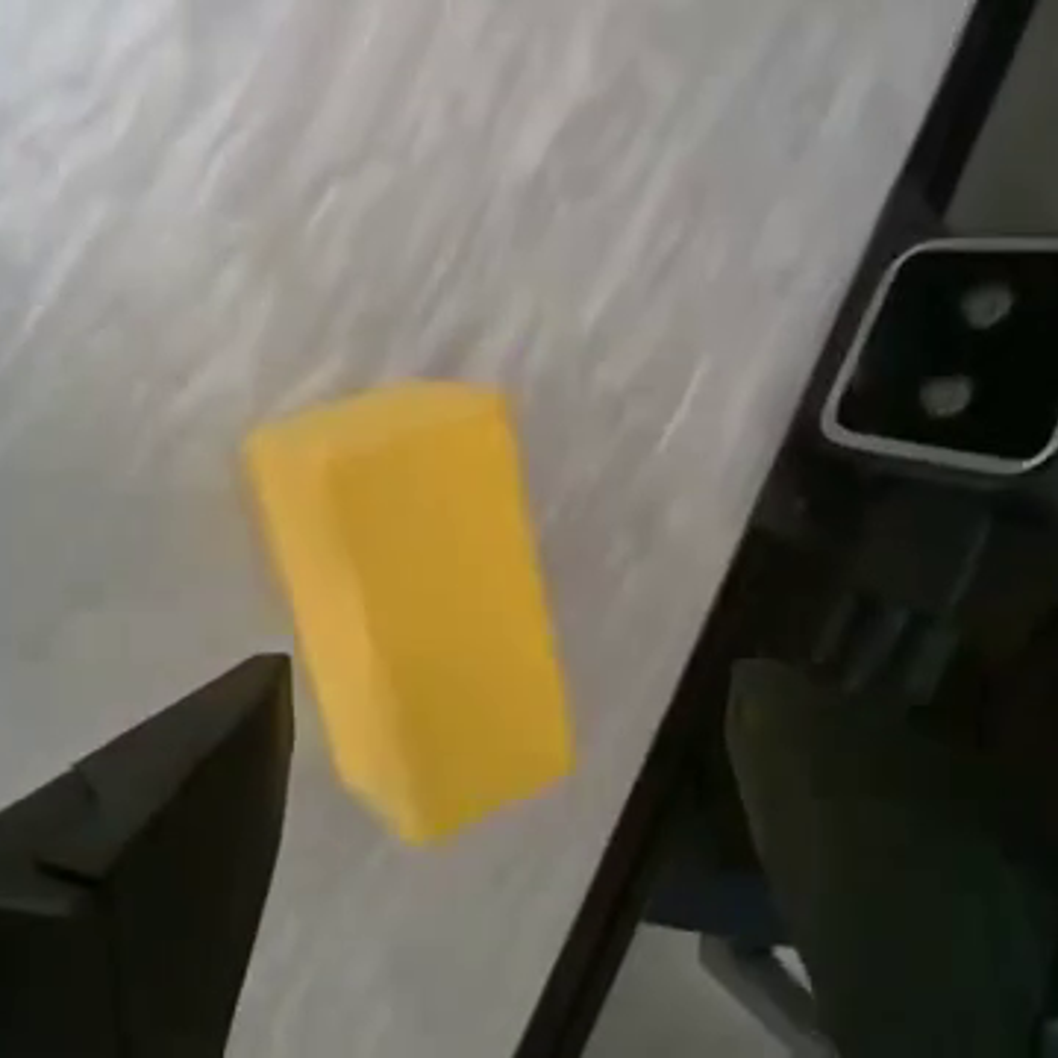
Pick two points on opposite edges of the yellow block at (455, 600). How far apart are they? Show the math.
True size ≈ 4.0 cm
Edges: (297, 641), (542, 579)
Size in the image = √((542 - 297)² + (641 - 579)²) = 253 px
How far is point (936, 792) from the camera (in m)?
0.070
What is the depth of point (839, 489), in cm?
19.1
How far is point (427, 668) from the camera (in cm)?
13.3
